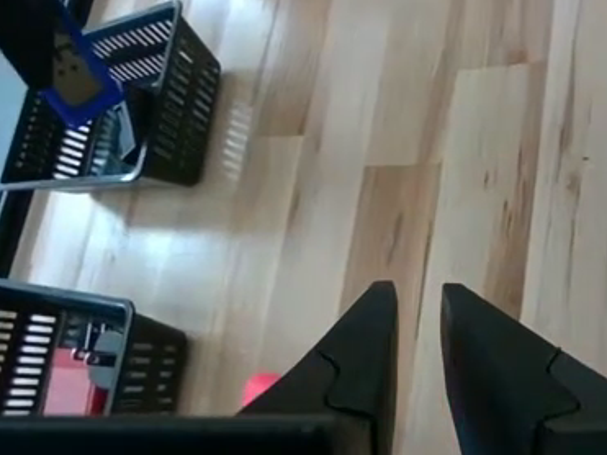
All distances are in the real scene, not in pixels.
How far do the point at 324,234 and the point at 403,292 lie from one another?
0.185 ft

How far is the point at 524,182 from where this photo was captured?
22.2cm

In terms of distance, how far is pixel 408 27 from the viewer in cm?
28.1

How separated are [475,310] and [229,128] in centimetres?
28.1

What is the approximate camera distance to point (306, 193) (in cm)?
29.4

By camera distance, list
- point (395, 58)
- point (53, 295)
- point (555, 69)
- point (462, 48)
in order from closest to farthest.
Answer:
point (555, 69)
point (462, 48)
point (395, 58)
point (53, 295)

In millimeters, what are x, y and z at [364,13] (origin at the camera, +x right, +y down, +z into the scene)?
(35, -124, 302)

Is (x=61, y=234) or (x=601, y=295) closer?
(x=601, y=295)

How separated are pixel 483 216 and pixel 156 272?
21.4 centimetres

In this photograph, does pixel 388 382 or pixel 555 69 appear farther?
pixel 555 69

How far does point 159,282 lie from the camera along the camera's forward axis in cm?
34.8

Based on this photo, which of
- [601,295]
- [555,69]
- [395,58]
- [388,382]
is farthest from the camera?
[395,58]

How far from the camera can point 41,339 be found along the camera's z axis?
383mm

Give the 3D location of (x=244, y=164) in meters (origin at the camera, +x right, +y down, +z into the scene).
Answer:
(-0.035, -0.039, 0.329)

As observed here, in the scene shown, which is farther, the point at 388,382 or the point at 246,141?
the point at 246,141

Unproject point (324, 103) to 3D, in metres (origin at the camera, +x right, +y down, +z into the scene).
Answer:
(0.013, -0.071, 0.303)

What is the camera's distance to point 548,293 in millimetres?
205

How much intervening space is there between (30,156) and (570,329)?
375mm

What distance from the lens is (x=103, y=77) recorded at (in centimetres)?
30.2

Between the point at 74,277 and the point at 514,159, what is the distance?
12.59 inches

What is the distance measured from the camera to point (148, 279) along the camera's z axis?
355 millimetres

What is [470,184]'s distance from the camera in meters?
0.237

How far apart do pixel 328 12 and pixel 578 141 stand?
6.91 inches
